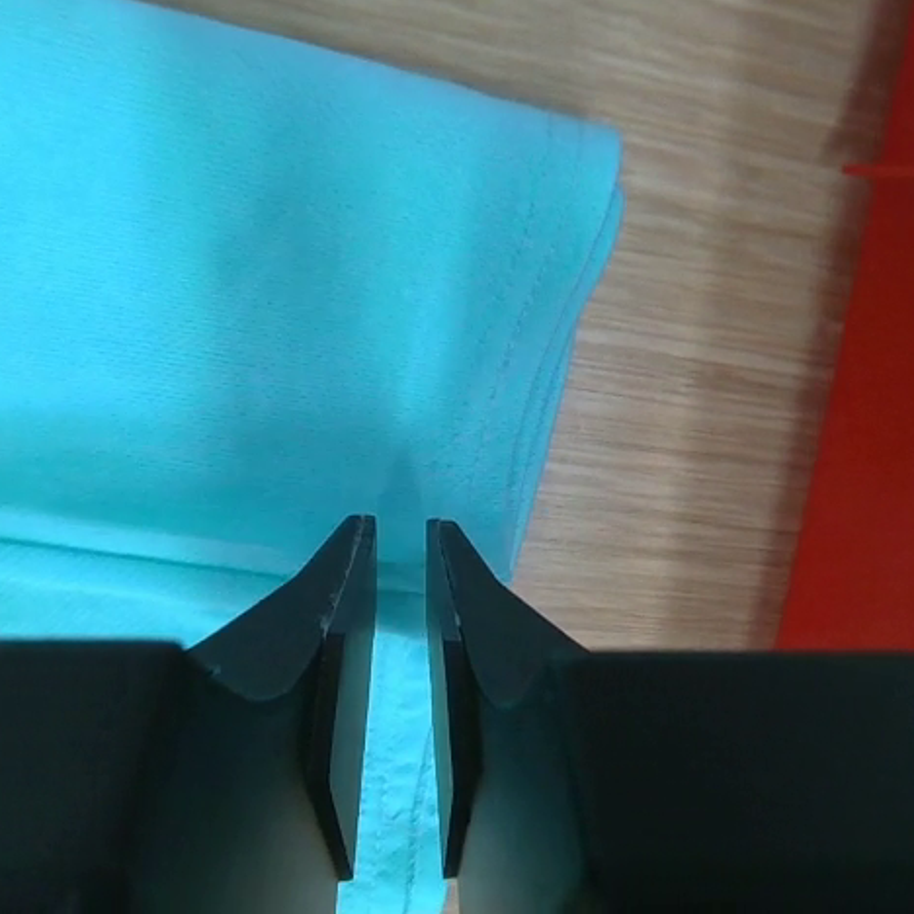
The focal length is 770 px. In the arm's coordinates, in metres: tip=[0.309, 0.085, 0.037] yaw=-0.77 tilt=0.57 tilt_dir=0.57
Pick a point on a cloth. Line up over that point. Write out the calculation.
Cloth: pixel (159, 290)
Where the gripper would land: (386, 501)
Offset right in the picture: about -0.044 m
Offset up in the picture: about 0.045 m
Picture right, in the arm's axes = (cos(yaw), sin(yaw)) = (cos(-0.77), sin(-0.77)) = (0.718, -0.696)
Picture up, in the arm's axes = (-sin(yaw), cos(yaw)) = (0.696, 0.718)
Move = offset right * picture right + offset up * picture up = -0.044 * (0.718, -0.696) + 0.045 * (0.696, 0.718) = (0.000, 0.063) m
New position = tip + move = (0.309, 0.085) + (0.000, 0.063) = (0.309, 0.148) m
Distance to move = sqrt(0.000^2 + 0.063^2) = 0.063 m
Lined up before the move (within 0.02 m)? 0.063 >= 0.02, so no
